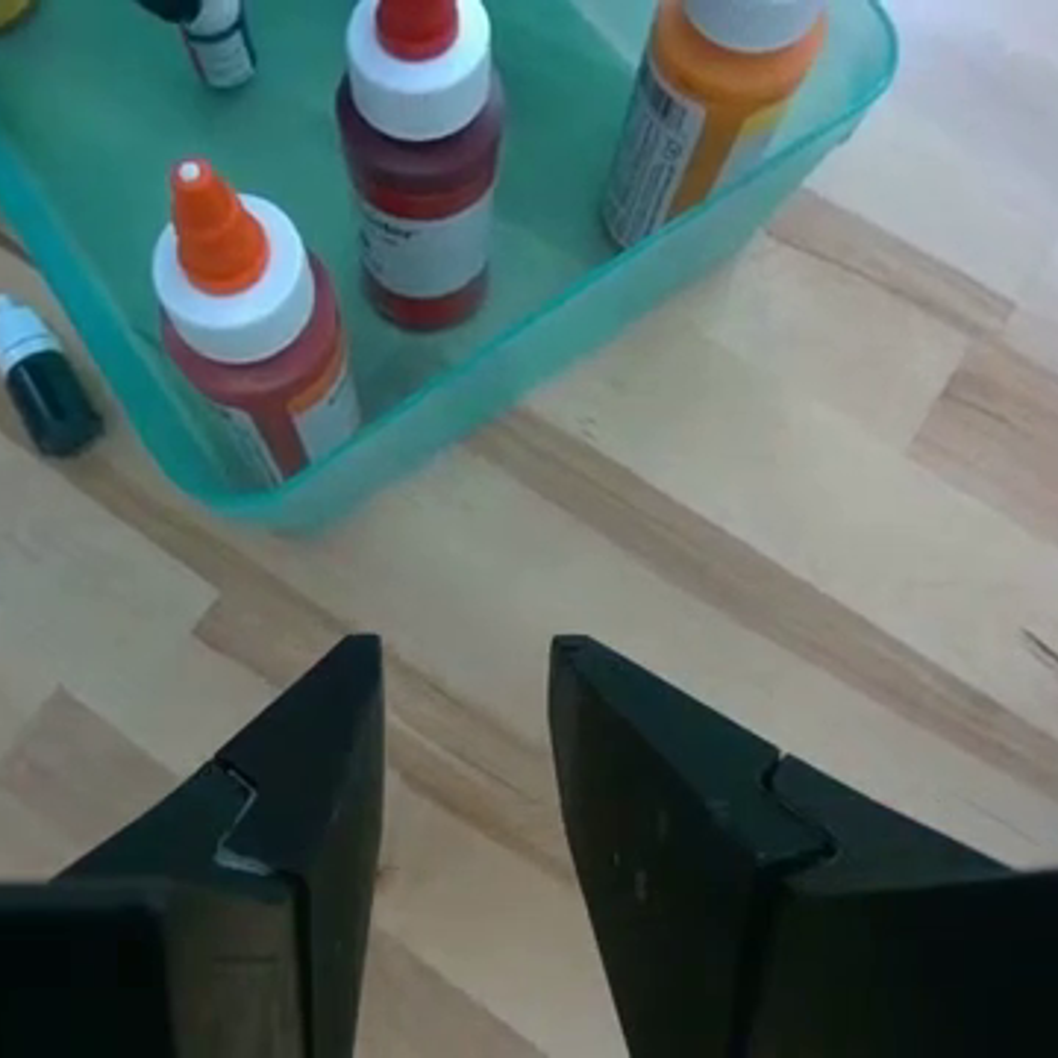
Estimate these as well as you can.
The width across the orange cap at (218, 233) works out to 1.3cm.
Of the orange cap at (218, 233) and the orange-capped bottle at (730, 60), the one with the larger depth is the orange-capped bottle.
